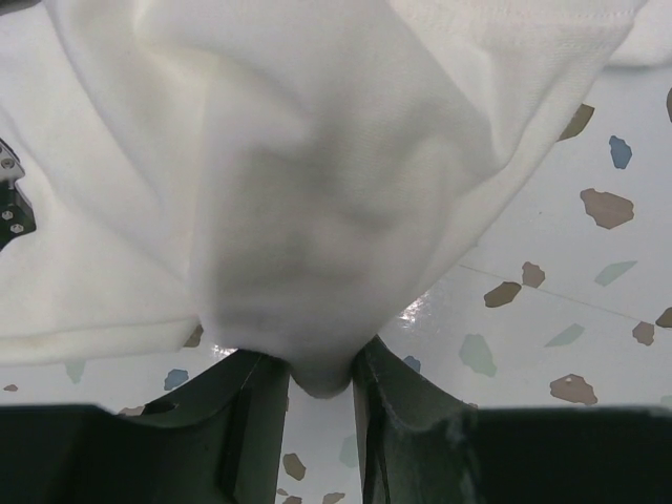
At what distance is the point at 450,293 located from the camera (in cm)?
14.9

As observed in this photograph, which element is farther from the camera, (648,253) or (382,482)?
(648,253)

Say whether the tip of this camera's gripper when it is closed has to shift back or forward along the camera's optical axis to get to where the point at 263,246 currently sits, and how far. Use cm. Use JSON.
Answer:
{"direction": "back", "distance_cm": 3.4}

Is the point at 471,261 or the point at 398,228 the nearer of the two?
the point at 398,228

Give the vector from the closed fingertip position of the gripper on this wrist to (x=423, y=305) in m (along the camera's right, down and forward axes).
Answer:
(0.038, -0.006, 0.002)

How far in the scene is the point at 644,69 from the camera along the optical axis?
129 mm

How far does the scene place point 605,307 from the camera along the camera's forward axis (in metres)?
0.151

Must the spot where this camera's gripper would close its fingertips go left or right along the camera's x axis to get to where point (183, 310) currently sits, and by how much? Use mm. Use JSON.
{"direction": "left", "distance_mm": 41}

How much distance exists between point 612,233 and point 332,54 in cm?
11.5

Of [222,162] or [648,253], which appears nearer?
[222,162]

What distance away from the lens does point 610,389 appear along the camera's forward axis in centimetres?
16.0

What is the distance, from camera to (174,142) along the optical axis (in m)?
0.107

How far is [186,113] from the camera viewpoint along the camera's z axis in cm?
10.8

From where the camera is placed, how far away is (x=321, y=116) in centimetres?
10.5

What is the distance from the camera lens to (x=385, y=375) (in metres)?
0.090

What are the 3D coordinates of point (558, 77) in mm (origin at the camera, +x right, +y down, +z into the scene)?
(59, -49, 111)

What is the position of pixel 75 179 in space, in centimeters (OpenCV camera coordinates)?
(-7.3, -2.1, 11.0)

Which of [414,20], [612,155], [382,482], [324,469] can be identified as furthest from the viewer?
[324,469]

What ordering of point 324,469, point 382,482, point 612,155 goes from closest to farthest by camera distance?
point 382,482
point 612,155
point 324,469

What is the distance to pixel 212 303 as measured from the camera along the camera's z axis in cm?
11.9

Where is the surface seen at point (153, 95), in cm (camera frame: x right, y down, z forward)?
(-4.8, -4.1, 10.4)

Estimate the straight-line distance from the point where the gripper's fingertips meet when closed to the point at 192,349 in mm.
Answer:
50

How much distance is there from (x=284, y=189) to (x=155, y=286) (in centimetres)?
4.9

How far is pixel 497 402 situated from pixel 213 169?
5.34 inches

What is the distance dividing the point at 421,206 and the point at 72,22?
0.324 feet

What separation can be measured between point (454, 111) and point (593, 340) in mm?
107

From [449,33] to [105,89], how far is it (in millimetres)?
90
